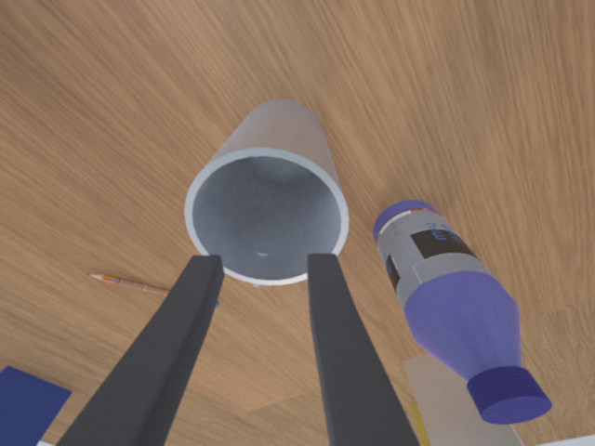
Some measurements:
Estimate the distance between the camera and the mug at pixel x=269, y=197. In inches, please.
7.7 in

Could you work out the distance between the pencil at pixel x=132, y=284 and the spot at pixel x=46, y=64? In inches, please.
8.1 in

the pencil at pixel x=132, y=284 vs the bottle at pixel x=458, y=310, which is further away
the pencil

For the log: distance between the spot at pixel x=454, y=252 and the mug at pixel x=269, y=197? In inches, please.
5.2 in

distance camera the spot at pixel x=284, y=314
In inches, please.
12.5 in

